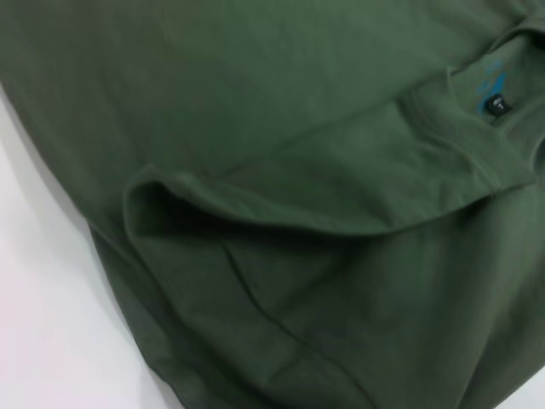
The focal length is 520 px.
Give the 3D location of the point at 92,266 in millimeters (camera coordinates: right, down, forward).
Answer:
(-71, 24, 212)

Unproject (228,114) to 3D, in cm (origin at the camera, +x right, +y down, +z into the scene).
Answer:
(-2.0, -4.8, 26.5)

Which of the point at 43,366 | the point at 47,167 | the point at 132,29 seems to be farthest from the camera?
the point at 132,29

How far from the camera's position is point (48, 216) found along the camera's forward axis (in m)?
0.215

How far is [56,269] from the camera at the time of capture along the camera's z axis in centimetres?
20.6

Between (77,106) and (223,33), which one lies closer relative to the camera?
(77,106)

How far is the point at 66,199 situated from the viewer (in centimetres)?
22.2

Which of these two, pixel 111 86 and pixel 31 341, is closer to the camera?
pixel 31 341

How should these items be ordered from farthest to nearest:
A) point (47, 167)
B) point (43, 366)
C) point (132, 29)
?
point (132, 29) > point (47, 167) > point (43, 366)

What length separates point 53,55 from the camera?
0.816 feet

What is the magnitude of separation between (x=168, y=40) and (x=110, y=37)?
2.9 centimetres

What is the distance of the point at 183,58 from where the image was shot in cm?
27.2

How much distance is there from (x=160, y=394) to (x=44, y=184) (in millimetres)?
100

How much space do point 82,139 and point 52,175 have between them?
2.2 cm

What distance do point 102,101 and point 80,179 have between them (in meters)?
0.043

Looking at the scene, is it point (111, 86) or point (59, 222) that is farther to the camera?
point (111, 86)

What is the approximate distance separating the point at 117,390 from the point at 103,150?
10.5cm

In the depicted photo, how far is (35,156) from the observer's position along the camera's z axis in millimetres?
226

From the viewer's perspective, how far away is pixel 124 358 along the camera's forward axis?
199 millimetres

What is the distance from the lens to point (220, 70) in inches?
10.85

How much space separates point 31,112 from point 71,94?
0.020 meters

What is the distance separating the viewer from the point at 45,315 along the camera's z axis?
197mm

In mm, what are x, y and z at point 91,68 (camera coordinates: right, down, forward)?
(-85, -67, 252)
